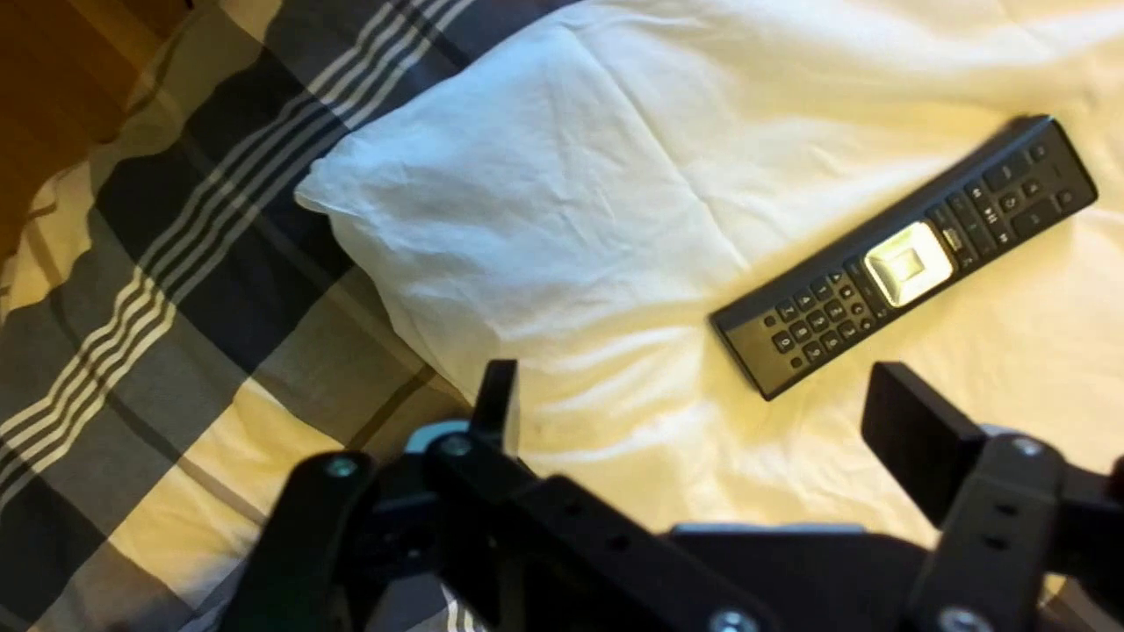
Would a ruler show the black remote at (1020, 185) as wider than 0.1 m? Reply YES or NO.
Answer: NO.
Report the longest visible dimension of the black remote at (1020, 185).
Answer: 0.195 m.
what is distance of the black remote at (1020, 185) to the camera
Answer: 0.319 m.
